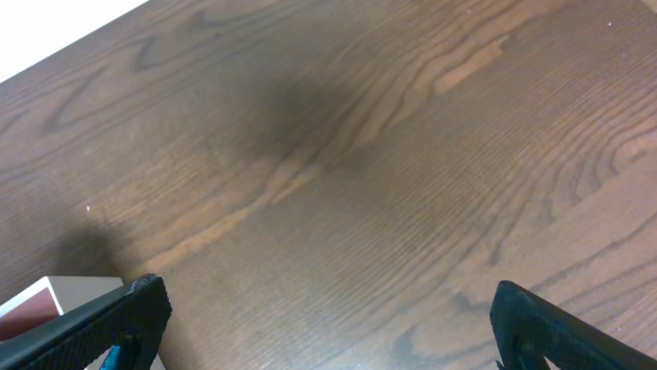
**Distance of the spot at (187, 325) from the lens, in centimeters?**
The spot at (187, 325) sits about 33.7 centimeters away.

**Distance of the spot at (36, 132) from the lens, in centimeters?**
The spot at (36, 132) sits about 41.3 centimeters away.

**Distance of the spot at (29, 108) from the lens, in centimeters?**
The spot at (29, 108) sits about 42.4 centimeters away.

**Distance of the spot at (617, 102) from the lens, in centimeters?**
The spot at (617, 102) sits about 37.7 centimeters away.

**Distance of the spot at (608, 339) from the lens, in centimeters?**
The spot at (608, 339) sits about 6.3 centimeters away.

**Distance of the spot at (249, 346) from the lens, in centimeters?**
The spot at (249, 346) sits about 32.8 centimeters away.

